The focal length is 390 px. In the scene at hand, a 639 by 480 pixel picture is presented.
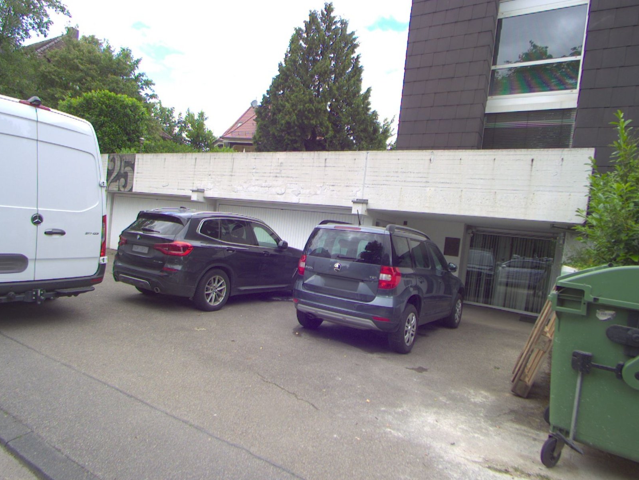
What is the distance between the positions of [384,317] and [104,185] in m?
4.17

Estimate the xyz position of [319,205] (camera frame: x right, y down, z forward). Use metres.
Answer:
(0.00, -0.84, 10.00)

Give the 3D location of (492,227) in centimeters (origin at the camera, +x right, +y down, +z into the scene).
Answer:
(458, -30, 1064)

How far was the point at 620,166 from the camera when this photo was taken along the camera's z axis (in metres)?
4.27

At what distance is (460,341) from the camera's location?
6517 mm

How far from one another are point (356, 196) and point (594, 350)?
7096 millimetres

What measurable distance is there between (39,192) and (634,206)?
6.47 metres

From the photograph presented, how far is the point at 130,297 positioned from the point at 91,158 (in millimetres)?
2697

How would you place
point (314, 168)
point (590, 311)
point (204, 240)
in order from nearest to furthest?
1. point (590, 311)
2. point (204, 240)
3. point (314, 168)

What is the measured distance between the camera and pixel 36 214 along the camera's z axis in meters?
4.58

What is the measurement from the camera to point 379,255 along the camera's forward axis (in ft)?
16.8

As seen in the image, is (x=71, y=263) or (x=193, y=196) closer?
(x=71, y=263)

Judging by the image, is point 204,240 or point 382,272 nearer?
point 382,272

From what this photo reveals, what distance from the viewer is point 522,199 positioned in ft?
25.8

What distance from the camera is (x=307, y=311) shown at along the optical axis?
18.2ft

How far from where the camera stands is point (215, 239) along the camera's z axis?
21.9ft

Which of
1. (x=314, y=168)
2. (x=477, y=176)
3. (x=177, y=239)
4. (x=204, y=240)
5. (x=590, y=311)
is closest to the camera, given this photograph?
(x=590, y=311)

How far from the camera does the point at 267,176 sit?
10.8 meters

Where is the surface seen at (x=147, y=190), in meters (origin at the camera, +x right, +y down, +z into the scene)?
(-5.88, -1.63, 13.29)

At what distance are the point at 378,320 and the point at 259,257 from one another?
3.23 metres

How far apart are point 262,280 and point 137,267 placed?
231cm

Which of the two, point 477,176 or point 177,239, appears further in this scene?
point 477,176

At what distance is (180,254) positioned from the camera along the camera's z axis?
19.9 feet
